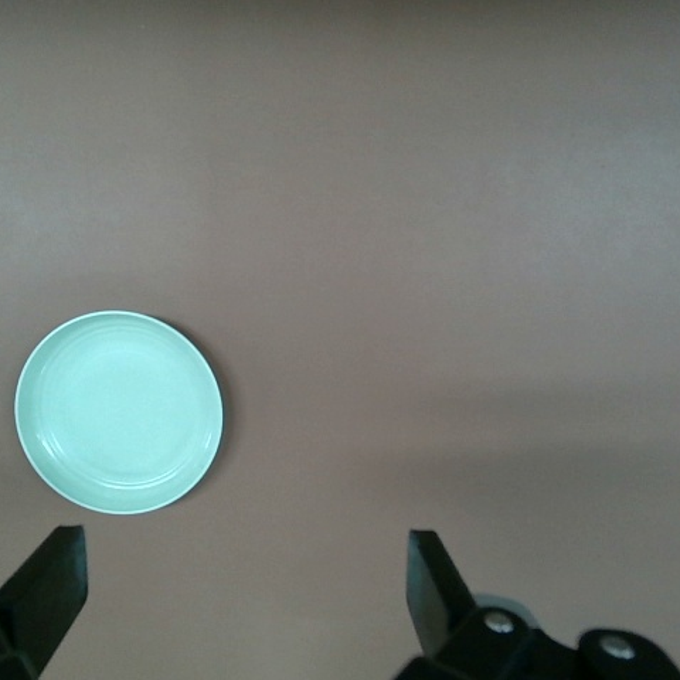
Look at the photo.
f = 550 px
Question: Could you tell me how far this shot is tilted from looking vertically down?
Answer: About 8 deg.

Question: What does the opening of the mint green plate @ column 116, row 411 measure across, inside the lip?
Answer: About 18.8 centimeters.

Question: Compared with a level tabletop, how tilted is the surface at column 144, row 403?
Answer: About 1 deg.

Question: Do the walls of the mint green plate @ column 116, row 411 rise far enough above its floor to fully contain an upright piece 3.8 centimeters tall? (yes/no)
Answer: No.

